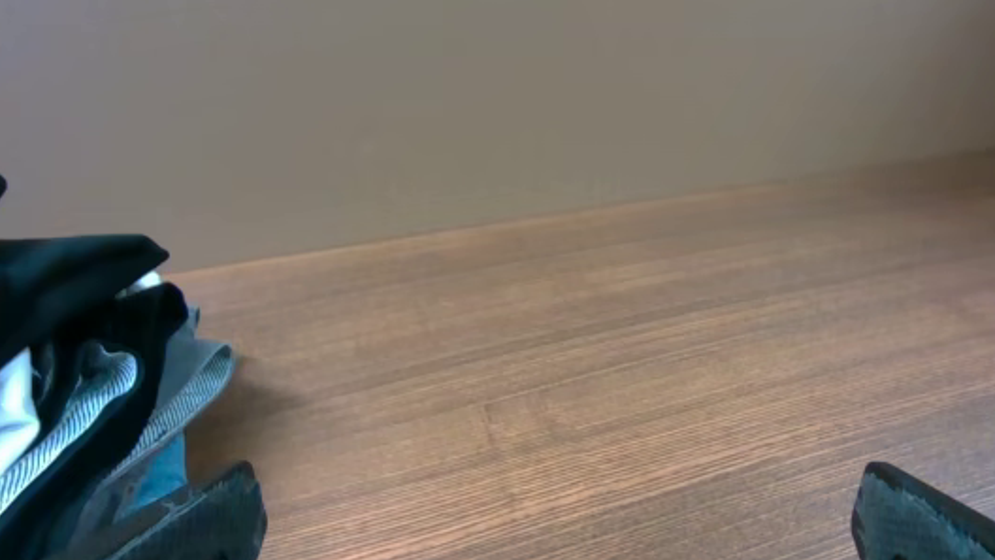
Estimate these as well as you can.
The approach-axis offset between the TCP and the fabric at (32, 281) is 157 mm.
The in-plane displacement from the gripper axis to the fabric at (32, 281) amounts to 224 mm to the left and 42 mm down.
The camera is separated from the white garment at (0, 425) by 232 mm.
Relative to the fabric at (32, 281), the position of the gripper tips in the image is lower.
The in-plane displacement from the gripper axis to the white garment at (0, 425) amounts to 216 mm to the left and 81 mm down.
